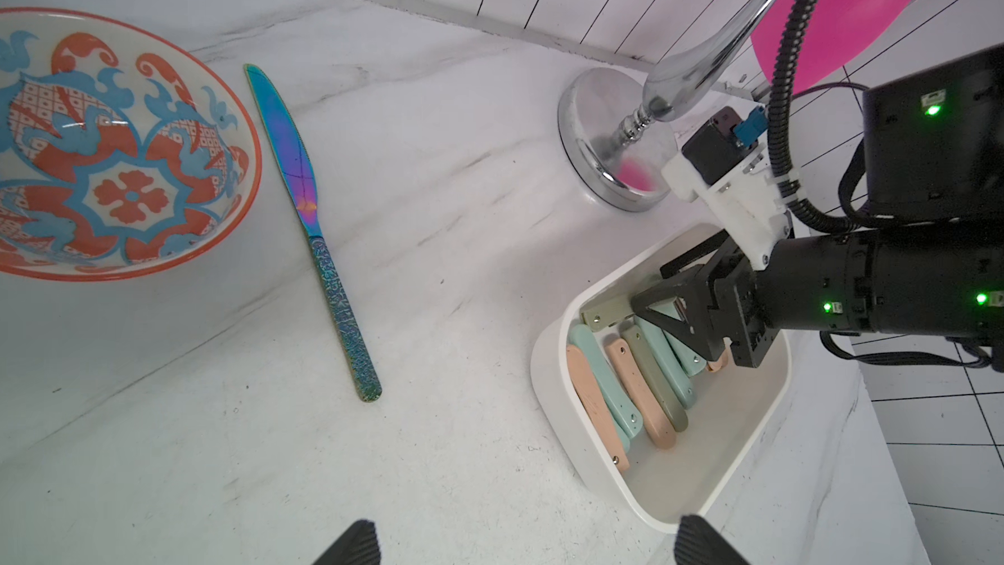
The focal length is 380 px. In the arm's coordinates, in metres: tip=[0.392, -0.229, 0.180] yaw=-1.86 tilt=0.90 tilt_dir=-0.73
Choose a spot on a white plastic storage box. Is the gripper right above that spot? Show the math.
White plastic storage box: at (544, 365)
Spot straight below the gripper: (387, 486)
Gap right in the picture ≈ 0.086 m
Gap up in the picture ≈ 0.069 m
Picture right, in the arm's axes = (cos(yaw), sin(yaw)) = (cos(-1.86), sin(-1.86)) = (-0.285, -0.958)
Picture up, in the arm's axes = (-sin(yaw), cos(yaw)) = (0.958, -0.285)
Move = gap right × picture right + gap up × picture up = 0.086 × (-0.285, -0.958) + 0.069 × (0.958, -0.285) = (0.042, -0.102) m
Goal = tip + move = (0.392, -0.229) + (0.042, -0.102) = (0.434, -0.331) m
Length of the move = √(0.042² + (-0.102)²) = 0.110 m
Lined up (within 0.02 m)? 0.110 ≥ 0.02, so no
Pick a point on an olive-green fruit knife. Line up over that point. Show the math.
Olive-green fruit knife: at (606, 315)
Spot straight below the gripper: (387, 486)
Gap right in the picture ≈ 0.168 m
Gap up in the picture ≈ 0.123 m
Picture right, in the arm's axes = (cos(yaw), sin(yaw)) = (cos(-1.86), sin(-1.86)) = (-0.285, -0.958)
Picture up, in the arm's axes = (-sin(yaw), cos(yaw)) = (0.958, -0.285)
Move = gap right × picture right + gap up × picture up = 0.168 × (-0.285, -0.958) + 0.123 × (0.958, -0.285) = (0.070, -0.196) m
Goal = tip + move = (0.392, -0.229) + (0.070, -0.196) = (0.462, -0.425) m
Length of the move = √(0.070² + (-0.196)²) = 0.208 m
Lined up before the move (within 0.02 m)? 0.208 ≥ 0.02, so no
